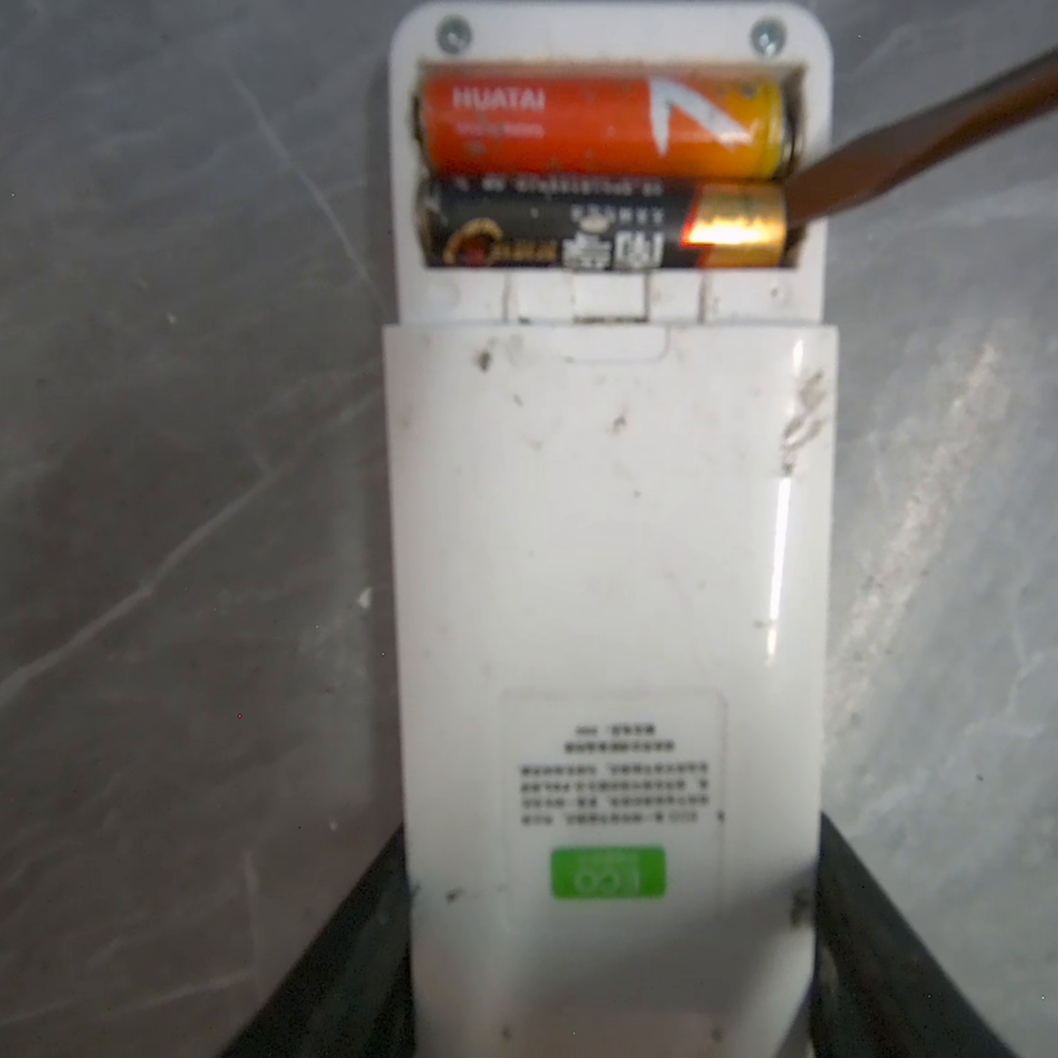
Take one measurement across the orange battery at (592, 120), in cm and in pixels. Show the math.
True size ≈ 4.4 cm
Edge pixels: (415, 116), (796, 126)
Size in pixels = √((796 - 415)² + (126 - 116)²) = 381 px
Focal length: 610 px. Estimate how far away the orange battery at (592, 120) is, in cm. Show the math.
Distance from the camera = focal length · true size / size in pixels = 610 · 4.4 / 381 = 7.0 cm
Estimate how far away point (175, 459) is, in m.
0.091
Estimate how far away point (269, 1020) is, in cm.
6.1
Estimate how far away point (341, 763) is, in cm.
9.7
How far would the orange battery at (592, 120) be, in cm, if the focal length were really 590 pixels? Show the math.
Distance from the camera = focal length · true size / size in pixels = 590 · 4.4 / 381 = 6.8 cm
